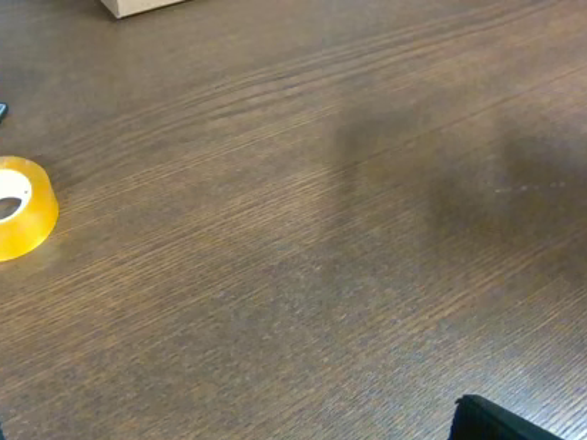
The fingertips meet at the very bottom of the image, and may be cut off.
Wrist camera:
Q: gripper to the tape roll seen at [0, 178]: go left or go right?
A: Easy: left.
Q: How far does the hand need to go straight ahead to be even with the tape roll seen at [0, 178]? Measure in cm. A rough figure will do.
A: I'd say 16 cm.
